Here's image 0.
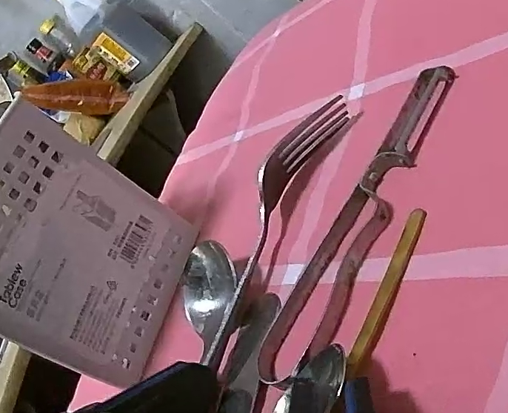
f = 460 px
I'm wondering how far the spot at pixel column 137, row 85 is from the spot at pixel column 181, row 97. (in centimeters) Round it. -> ~11 cm.
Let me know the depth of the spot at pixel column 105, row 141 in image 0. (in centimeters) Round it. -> ~70 cm.
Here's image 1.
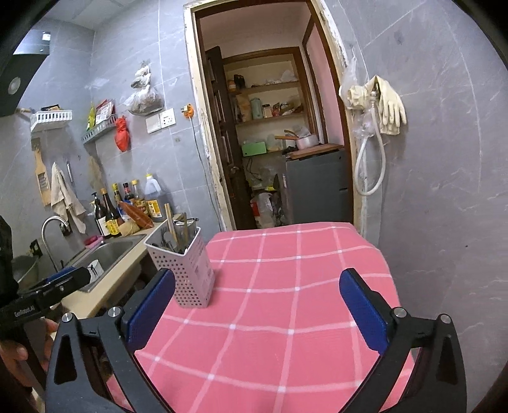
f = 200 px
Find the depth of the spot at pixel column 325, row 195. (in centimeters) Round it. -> ~129 cm.
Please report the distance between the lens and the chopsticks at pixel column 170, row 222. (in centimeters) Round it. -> ~40 cm.
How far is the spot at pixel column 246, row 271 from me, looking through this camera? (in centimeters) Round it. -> ~46 cm.
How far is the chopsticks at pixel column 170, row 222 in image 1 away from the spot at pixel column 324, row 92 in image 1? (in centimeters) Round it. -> ~174 cm.
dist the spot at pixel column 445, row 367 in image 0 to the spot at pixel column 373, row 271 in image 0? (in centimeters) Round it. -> ~5 cm.
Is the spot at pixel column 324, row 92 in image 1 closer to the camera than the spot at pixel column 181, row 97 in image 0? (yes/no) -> No.
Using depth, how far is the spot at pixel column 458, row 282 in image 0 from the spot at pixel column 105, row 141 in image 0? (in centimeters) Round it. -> ~67 cm.
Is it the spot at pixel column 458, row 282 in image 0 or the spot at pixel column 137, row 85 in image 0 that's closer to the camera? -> The spot at pixel column 458, row 282 in image 0.
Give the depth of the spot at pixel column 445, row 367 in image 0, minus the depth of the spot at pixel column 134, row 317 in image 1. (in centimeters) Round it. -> 4 cm.
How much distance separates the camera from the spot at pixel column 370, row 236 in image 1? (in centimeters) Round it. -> ~96 cm.
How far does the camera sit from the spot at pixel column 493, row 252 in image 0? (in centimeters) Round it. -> ~11 cm.
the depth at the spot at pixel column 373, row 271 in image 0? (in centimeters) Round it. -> ~14 cm.
